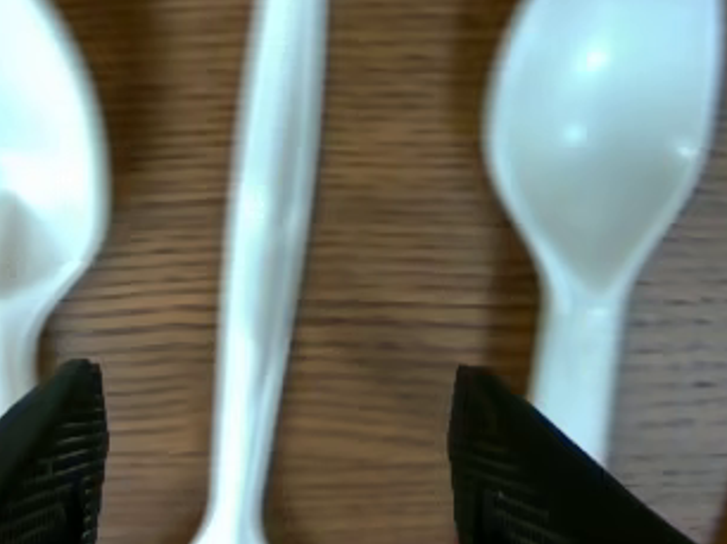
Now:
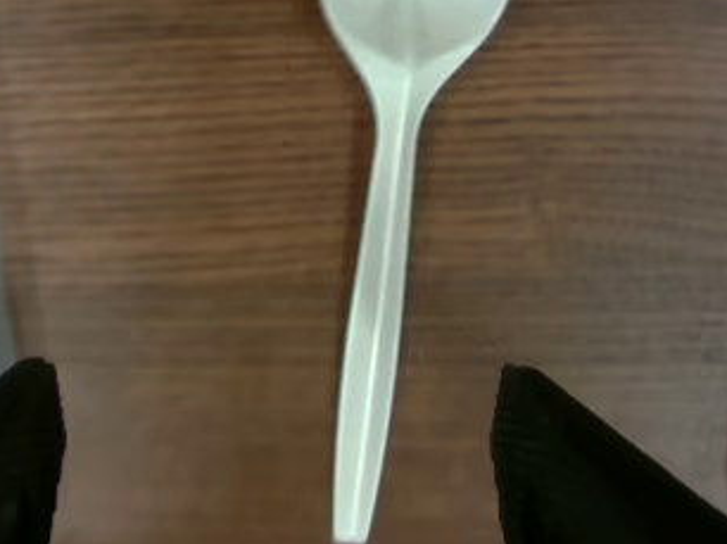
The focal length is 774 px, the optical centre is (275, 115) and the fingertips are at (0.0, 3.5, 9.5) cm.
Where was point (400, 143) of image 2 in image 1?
[3, 371]
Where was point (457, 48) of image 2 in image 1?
[50, 273]
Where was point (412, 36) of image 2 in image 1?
out of view
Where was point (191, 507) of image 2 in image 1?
out of view
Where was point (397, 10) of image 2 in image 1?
out of view
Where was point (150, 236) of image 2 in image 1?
out of view
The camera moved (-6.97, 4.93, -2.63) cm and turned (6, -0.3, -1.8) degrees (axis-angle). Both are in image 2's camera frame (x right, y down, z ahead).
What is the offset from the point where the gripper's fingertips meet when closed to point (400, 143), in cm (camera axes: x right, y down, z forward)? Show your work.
In image 1: (3, 371)
Lens distortion: small
With the camera's turn undone = (3, 371) rotated by (-6, 0.3, 1.8) degrees = (-13, 455)
Shift in x = -13 - 400 = -413 px
Pixels from centre = -13 - 275 = -288 px
Depth = (focal length * move right - pixels from centre * move ahead) / shift = (774 * (-6.97) - (-288) * (-2.63)) / (-413) = (-5394.78 - 757.44) / (-413) = -6152.22 / (-413) = 14.9 cm
Right of the camera = (x - centre x) * depth / focal length = (400 - 275) * 14.9 / 774 = 2.4 cm
Down from the camera = (y - centre y) * depth / focal length = (143 - 115) * 14.9 / 774 = 0.5 cm
From the fingertips = (right, down, depth) - fingertips = (2.4, 0.5, 14.9) - (0.0, 3.5, 9.5) = (2.4, -3.0, 5.4) cm
Between the fingers? no
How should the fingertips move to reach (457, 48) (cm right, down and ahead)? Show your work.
In image 1: (50, 273)
Lens distortion: small
With the camera's turn undone = (50, 273) rotated by (-6, 0.3, 1.8) degrees = (42, 352)
Shift in x = 42 - 457 = -415 px
Pixels from centre = 42 - 275 = -233 px
Depth = (focal length * move right - pixels from centre * move ahead) / shift = (774 * (-6.97) - (-233) * (-2.63)) / (-415) = (-5394.78 - 612.79) / (-415) = -6007.57 / (-415) = 14.5 cm
Right of the camera = (x - centre x) * depth / focal length = (457 - 275) * 14.5 / 774 = 3.4 cm
Down from the camera = (y - centre y) * depth / focal length = (48 - 115) * 14.5 / 774 = -1.3 cm
From the fingertips = (right, down, depth) - fingertips = (3.4, -1.3, 14.5) - (0.0, 3.5, 9.5) = (3.4, -4.8, 5.0) cm
Between the fingers? no
